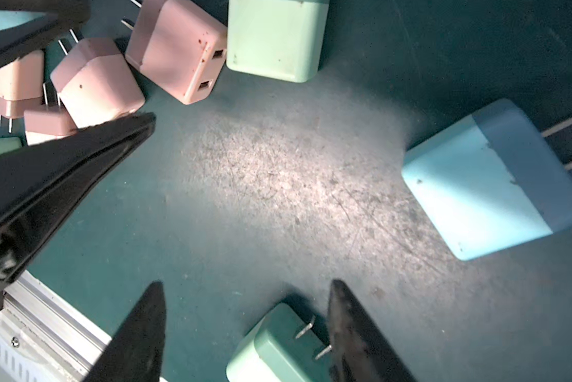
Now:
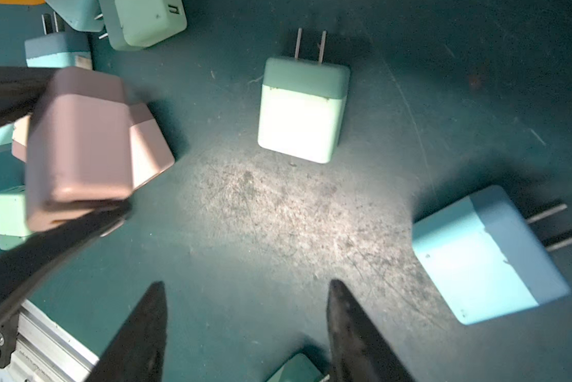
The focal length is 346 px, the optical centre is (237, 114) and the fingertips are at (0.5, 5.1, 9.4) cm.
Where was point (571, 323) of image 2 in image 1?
out of view
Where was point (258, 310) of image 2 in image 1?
[238, 258]
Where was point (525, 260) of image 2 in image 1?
[537, 181]
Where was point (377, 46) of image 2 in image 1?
out of view
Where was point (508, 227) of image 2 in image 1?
[517, 140]
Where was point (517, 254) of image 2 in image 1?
[529, 175]
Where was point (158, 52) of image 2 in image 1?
out of view
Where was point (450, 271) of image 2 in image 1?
[446, 199]
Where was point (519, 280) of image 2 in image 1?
[530, 205]
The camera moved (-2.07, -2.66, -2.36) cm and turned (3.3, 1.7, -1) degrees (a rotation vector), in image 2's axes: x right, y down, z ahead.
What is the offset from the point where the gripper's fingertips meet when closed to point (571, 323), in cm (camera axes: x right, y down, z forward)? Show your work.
Match in image 1: out of view, so can't triangulate
Depth by eye ≈ 16.0 cm
Right of the camera ≈ 15.4 cm
Down from the camera ≈ 9.1 cm
From the fingertips = (right, down, depth) - fingertips = (15.4, 9.1, 16.0) - (0.5, 5.1, 9.4) = (14.9, 4.0, 6.6) cm
If I closed now, would that point be between the fingertips? no
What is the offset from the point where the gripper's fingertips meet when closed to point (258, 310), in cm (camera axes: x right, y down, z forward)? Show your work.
Match in image 1: (238, 258)
Lens distortion: small
Corrected for the turn = (238, 258) rotated by (-3.3, -1.7, 1) degrees = (225, 282)
Shift in x = 225 - 258 = -33 px
Pixels from centre = 225 - 237 = -12 px
Depth = (focal length · move right - pixels from centre · move ahead) / shift = (346 · (-2.07) - (-12) · (-2.36)) / (-33) = (-716.22 - 28.32) / (-33) = -744.54 / (-33) = 22.6 cm
Right of the camera ≈ 1.3 cm
Down from the camera ≈ 12.0 cm
From the fingertips = (right, down, depth) - fingertips = (1.3, 12.0, 22.6) - (0.5, 5.1, 9.4) = (0.8, 6.9, 13.2) cm
If I closed now, would that point be between the fingertips? no
